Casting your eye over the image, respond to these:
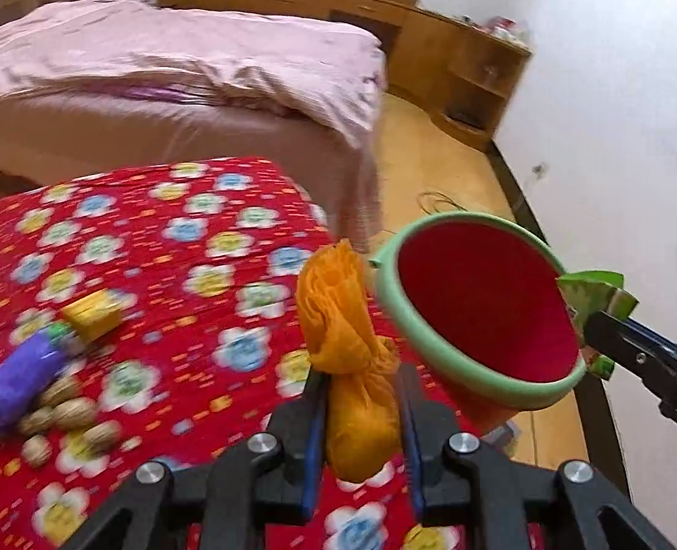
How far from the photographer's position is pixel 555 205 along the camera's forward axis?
1427 millimetres

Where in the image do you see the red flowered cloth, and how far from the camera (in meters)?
(160, 270), 0.295 meters

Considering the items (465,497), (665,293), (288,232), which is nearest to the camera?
(465,497)

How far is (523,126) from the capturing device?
1872 millimetres

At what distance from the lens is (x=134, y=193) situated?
36.1 centimetres

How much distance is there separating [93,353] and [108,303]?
3.8cm

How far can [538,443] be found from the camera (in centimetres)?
85.8

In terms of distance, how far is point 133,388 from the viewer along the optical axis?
214mm

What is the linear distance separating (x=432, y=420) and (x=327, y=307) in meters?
0.042

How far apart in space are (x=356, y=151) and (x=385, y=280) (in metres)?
0.600

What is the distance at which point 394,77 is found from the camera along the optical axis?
2.791 m

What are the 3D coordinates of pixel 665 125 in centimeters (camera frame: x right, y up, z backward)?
(103.6, 48.8, -78.5)

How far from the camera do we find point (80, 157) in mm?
873

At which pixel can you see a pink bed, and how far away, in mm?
(160, 63), 833 mm

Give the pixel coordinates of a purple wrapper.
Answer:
(19, 383)

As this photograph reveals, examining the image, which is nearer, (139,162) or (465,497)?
(465,497)

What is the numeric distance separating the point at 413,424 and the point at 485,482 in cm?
2.6

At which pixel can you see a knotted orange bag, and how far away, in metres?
(352, 355), 0.099 metres

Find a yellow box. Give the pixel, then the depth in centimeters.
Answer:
[93, 316], 21.5 centimeters

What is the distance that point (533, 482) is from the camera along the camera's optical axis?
0.064 meters

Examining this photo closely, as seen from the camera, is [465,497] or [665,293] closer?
[465,497]

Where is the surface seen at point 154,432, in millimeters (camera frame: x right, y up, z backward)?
(-116, -96, -199)
